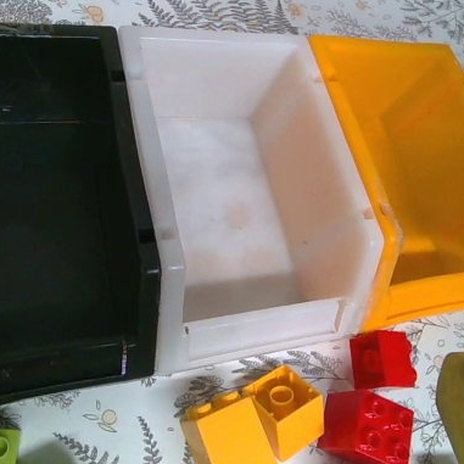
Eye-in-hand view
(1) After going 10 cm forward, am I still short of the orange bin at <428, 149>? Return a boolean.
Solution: true
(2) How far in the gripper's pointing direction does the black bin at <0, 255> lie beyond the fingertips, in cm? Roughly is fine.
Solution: Looks like 16 cm.
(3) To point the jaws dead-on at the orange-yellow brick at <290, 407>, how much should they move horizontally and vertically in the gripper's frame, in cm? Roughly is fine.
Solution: It's 5 cm to the right and 14 cm down.
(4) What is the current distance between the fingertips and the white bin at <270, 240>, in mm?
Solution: 230 mm in a straight line.
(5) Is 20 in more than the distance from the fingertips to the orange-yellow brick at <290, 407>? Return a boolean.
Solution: true
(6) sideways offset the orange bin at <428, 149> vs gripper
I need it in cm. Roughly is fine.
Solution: Maybe 18 cm to the right.
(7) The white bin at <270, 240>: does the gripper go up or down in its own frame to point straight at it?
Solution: In the gripper's frame, pointing straight at the white bin at <270, 240> requires the gripper to move down.
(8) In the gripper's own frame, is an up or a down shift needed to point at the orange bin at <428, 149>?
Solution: In the gripper's frame, the vertical direction toward the orange bin at <428, 149> is down.
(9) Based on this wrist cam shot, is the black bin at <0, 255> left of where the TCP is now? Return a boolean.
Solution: true
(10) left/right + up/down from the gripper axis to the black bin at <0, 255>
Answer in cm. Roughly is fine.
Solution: The sideways and vertical offset from the gripper's axis to the black bin at <0, 255> is 11 cm to the left and 7 cm down.
